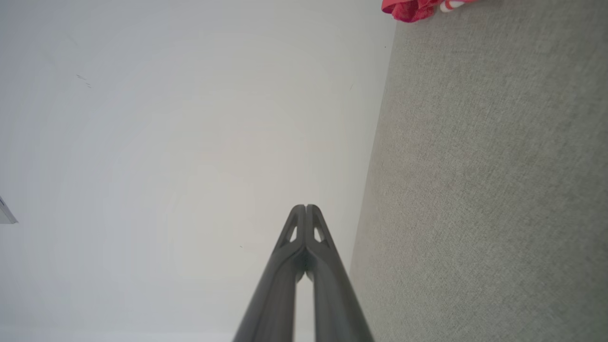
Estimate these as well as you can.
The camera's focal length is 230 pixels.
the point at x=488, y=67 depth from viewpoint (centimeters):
14.9
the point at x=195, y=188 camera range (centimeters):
58.7
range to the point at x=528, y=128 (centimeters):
12.3
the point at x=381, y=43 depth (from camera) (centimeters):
48.3
